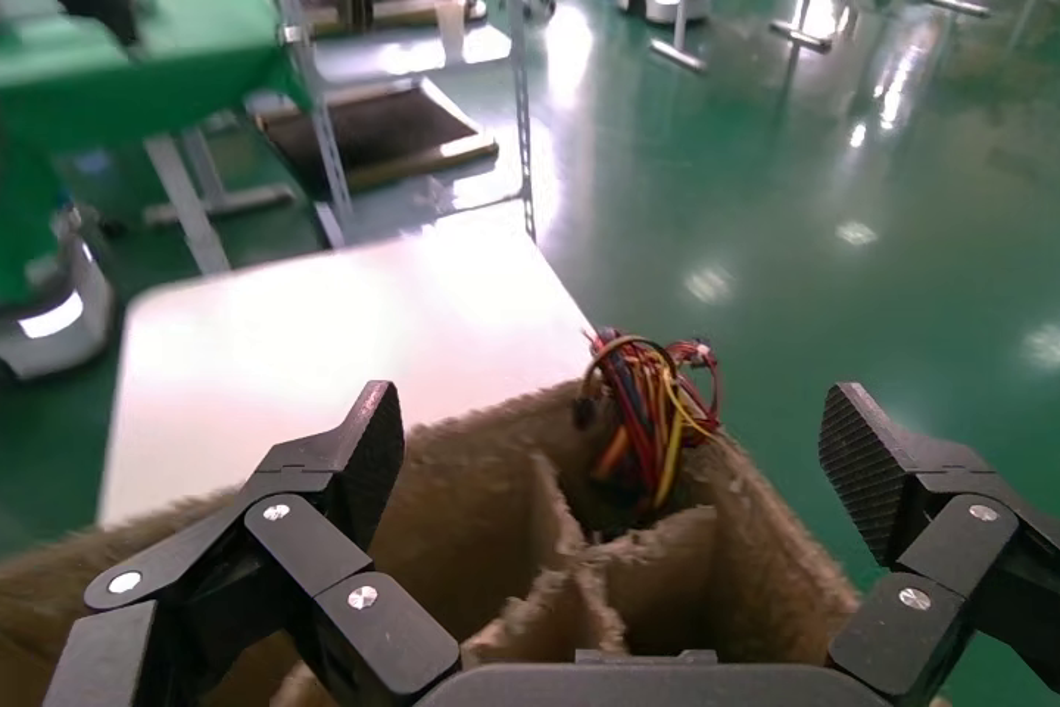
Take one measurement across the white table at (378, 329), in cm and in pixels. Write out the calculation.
Actual size ≈ 59.6 cm
Endpoints: (113, 413), (555, 274)
Apparent size = sqrt((555 - 113)^2 + (413 - 274)^2) = 463 px
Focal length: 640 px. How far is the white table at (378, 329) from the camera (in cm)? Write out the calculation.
Distance = focal length * actual size / apparent size = 640 * 59.6 / 463 = 82.4 cm
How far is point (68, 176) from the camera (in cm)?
255.7
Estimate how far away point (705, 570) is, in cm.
39.8
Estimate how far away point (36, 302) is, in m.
1.633
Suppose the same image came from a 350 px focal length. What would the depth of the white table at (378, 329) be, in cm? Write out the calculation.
Distance = focal length * actual size / apparent size = 350 * 59.6 / 463 = 45.1 cm
